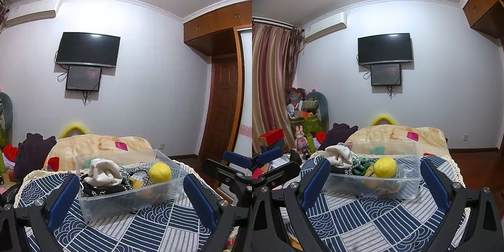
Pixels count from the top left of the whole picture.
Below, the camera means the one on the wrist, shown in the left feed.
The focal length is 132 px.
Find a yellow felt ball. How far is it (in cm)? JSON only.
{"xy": [160, 172], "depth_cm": 26.6}
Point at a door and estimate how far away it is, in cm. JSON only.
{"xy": [221, 107], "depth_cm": 179.6}
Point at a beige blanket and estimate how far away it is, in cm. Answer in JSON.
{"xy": [100, 148], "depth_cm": 79.4}
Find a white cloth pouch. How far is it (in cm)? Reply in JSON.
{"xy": [106, 174], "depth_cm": 24.0}
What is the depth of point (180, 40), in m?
1.61
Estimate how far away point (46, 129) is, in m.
1.39
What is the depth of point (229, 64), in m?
1.49
